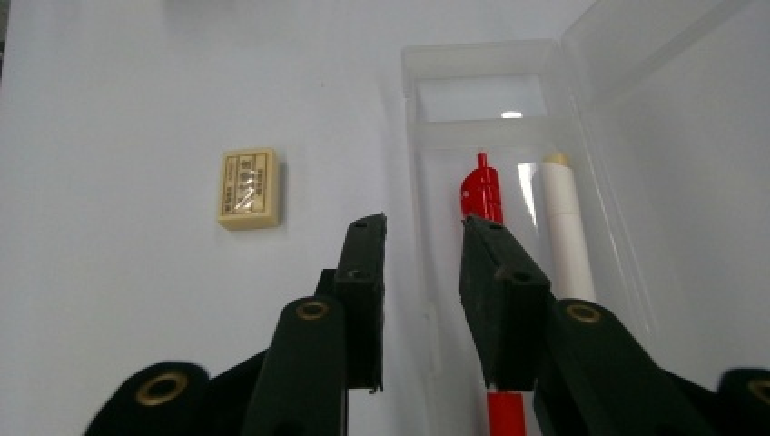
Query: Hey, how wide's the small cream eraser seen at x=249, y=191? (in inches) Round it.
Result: Roughly 1 in
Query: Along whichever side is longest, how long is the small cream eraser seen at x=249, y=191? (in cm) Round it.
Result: Roughly 3 cm
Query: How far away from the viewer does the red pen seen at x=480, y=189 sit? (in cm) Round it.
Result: Roughly 16 cm
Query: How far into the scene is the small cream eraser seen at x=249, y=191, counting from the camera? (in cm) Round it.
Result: Roughly 16 cm
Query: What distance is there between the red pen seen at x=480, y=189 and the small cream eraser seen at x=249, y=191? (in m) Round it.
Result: Roughly 0.09 m
